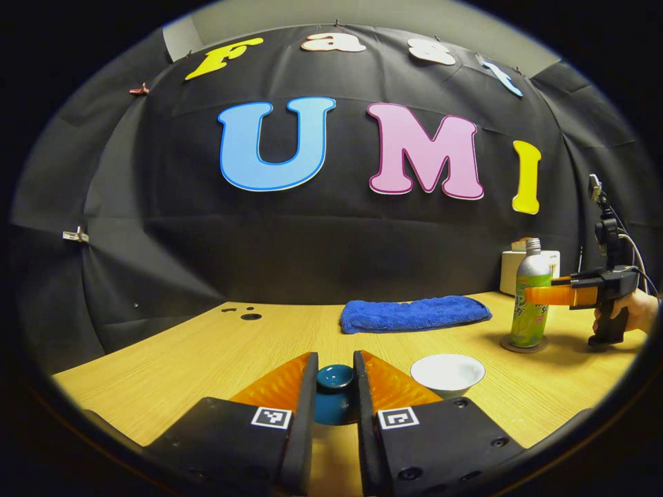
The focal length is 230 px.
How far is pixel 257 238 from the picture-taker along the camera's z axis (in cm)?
59.2

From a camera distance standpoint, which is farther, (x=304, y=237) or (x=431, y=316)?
(x=304, y=237)

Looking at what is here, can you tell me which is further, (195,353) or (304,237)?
(304,237)

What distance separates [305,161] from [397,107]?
34.8cm

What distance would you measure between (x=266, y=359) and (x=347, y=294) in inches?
14.87

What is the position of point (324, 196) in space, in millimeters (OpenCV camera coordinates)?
(-18, -155, 574)

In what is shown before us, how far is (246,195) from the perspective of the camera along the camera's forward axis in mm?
554

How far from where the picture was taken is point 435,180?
578mm

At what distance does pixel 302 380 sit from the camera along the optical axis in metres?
0.098

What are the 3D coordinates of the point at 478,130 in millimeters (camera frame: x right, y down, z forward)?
(501, -472, 544)

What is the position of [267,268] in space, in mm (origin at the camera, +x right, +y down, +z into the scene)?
(-182, 63, 616)

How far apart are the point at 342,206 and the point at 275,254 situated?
0.773 ft

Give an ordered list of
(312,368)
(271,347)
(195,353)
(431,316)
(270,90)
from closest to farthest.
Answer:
(312,368), (195,353), (271,347), (431,316), (270,90)

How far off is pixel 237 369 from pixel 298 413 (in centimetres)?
26.3

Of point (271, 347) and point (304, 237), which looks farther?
point (304, 237)

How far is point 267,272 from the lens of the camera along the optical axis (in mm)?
619

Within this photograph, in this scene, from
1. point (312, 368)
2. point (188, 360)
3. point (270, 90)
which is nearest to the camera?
point (312, 368)

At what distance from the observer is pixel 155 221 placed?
0.522 meters

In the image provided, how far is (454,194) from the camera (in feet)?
1.929

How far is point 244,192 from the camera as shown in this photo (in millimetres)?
550

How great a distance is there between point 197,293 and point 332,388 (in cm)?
65.6

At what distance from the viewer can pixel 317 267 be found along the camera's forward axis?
62.4 centimetres

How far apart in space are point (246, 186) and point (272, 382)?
1.799 ft
